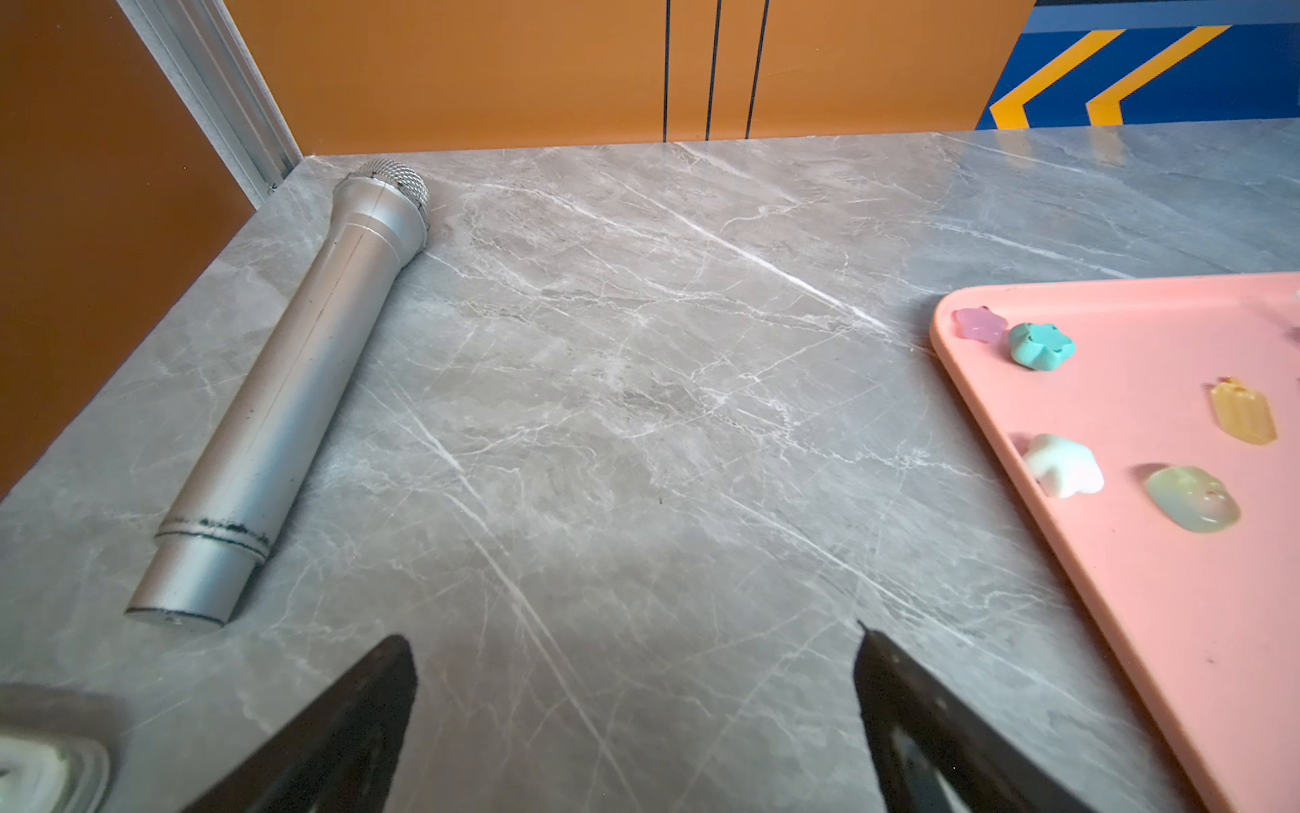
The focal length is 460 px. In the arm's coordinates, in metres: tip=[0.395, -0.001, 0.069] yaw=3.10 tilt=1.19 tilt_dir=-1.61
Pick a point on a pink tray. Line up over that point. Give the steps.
Pink tray: pixel (1153, 591)
Spot straight below the gripper: (638, 709)
Offset right in the picture ≈ 0.169 m
Offset up in the picture ≈ 0.029 m
Picture right, in the arm's axes = (cos(yaw), sin(yaw)) = (cos(3.10), sin(3.10)) = (-0.999, 0.042)
Picture up, in the arm's axes = (-sin(yaw), cos(yaw)) = (-0.042, -0.999)
Move = offset right × picture right + offset up × picture up = 0.169 × (-0.999, 0.042) + 0.029 × (-0.042, -0.999) = (-0.170, -0.022) m
New position = tip + move = (0.395, -0.001) + (-0.170, -0.022) = (0.225, -0.023) m
Length of the move = √((-0.170)² + (-0.022)²) = 0.171 m
Lined up already (within 0.02 m)? 0.171 ≥ 0.02, so no
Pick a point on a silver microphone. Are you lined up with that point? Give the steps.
Silver microphone: pixel (219, 529)
Spot straight below the gripper: (638, 709)
Offset right in the picture ≈ -0.135 m
Offset up in the picture ≈ 0.043 m
Picture right, in the arm's axes = (cos(yaw), sin(yaw)) = (cos(3.10), sin(3.10)) = (-0.999, 0.042)
Picture up, in the arm's axes = (-sin(yaw), cos(yaw)) = (-0.042, -0.999)
Move = offset right × picture right + offset up × picture up = -0.135 × (-0.999, 0.042) + 0.043 × (-0.042, -0.999) = (0.133, -0.049) m
New position = tip + move = (0.395, -0.001) + (0.133, -0.049) = (0.528, -0.050) m
Length of the move = √(0.133² + (-0.049)²) = 0.142 m
Lined up (within 0.02 m)? 0.142 ≥ 0.02, so no
